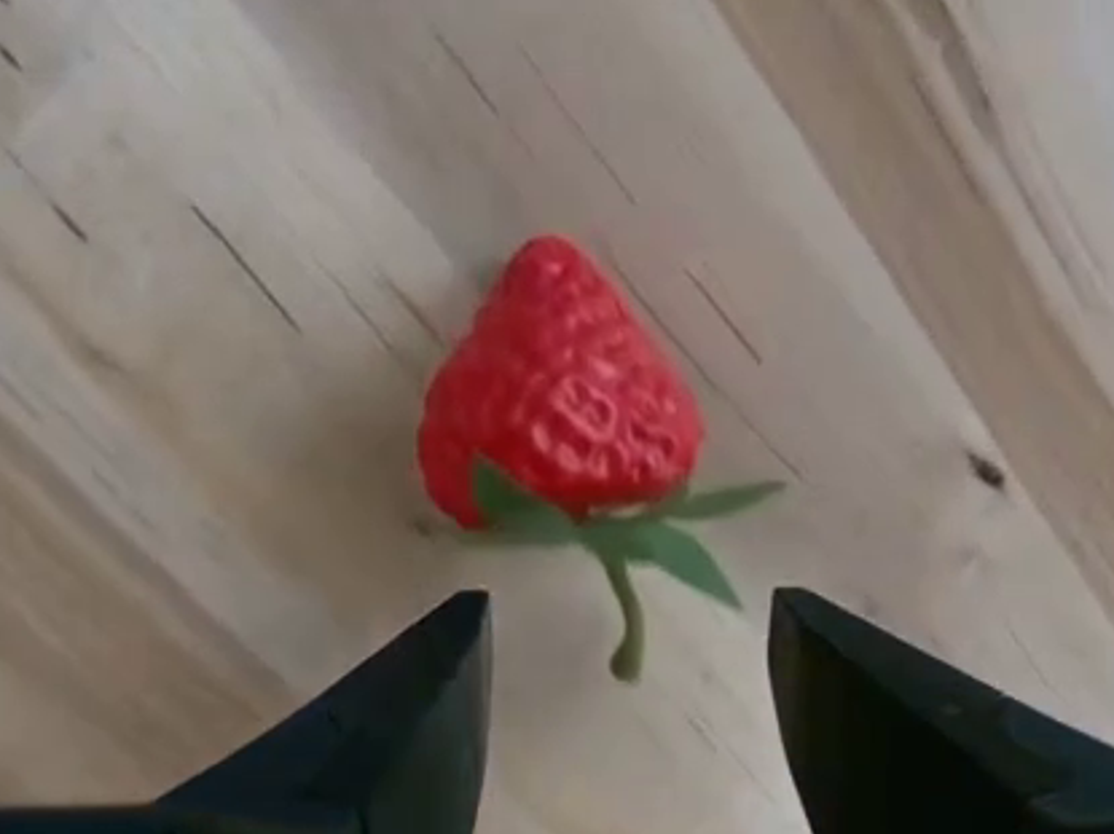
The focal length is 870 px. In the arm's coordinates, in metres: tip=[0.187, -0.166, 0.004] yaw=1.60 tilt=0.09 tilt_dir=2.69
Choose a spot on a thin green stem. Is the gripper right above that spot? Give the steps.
Thin green stem: at (629, 658)
Where the gripper would land: (626, 567)
Offset right in the picture ≈ 0.001 m
Offset up in the picture ≈ -0.016 m
Picture right, in the arm's axes = (cos(yaw), sin(yaw)) = (cos(1.60), sin(1.60)) = (-0.029, 1.000)
Picture up, in the arm's axes = (-sin(yaw), cos(yaw)) = (-1.000, -0.029)
Move = offset right × picture right + offset up × picture up = 0.001 × (-0.029, 1.000) + (-0.016) × (-1.000, -0.029) = (0.016, 0.001) m
New position = tip + move = (0.187, -0.166) + (0.016, 0.001) = (0.203, -0.165) m
Distance to move = √(0.016² + 0.001²) = 0.016 m
Lined up (within 0.02 m)? 0.016 < 0.02, so yes
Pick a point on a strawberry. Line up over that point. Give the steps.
Strawberry: at (562, 422)
Where the gripper would land: (626, 567)
Offset right in the picture ≈ -0.010 m
Offset up in the picture ≈ 0.026 m
Picture right, in the arm's axes = (cos(yaw), sin(yaw)) = (cos(1.60), sin(1.60)) = (-0.029, 1.000)
Picture up, in the arm's axes = (-sin(yaw), cos(yaw)) = (-1.000, -0.029)
Move = offset right × picture right + offset up × picture up = -0.010 × (-0.029, 1.000) + 0.026 × (-1.000, -0.029) = (-0.026, -0.011) m
New position = tip + move = (0.187, -0.166) + (-0.026, -0.011) = (0.161, -0.177) m
Distance to move = √((-0.026)² + (-0.011)²) = 0.028 m
Lined up before moving (within 0.02 m)? 0.028 ≥ 0.02, so no
